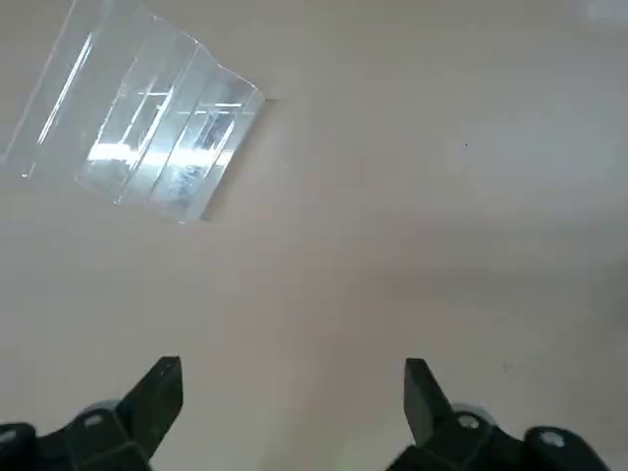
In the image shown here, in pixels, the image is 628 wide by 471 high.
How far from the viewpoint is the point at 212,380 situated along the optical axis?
0.69 metres

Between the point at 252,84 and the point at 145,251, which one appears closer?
the point at 252,84

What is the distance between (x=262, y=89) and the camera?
614mm

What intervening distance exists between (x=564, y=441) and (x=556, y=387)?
72.5 centimetres

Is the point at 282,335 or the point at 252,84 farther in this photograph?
the point at 282,335

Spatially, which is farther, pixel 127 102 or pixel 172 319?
pixel 172 319

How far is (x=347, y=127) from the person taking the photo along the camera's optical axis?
0.62m

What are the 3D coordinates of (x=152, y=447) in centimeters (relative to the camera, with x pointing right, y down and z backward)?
(-5.1, 6.5, -11.8)

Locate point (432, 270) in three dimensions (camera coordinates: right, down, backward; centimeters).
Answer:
(19.9, 5.0, -64.9)

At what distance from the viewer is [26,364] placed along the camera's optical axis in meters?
0.69

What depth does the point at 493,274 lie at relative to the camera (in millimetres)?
647

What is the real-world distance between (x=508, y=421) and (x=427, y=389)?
70.8cm

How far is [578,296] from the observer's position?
648 millimetres

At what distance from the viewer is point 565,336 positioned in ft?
2.16

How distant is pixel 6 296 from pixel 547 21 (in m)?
1.02

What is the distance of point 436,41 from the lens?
1.958 feet

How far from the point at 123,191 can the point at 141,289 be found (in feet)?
0.57

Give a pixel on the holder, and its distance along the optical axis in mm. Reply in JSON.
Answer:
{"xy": [147, 127], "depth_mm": 601}
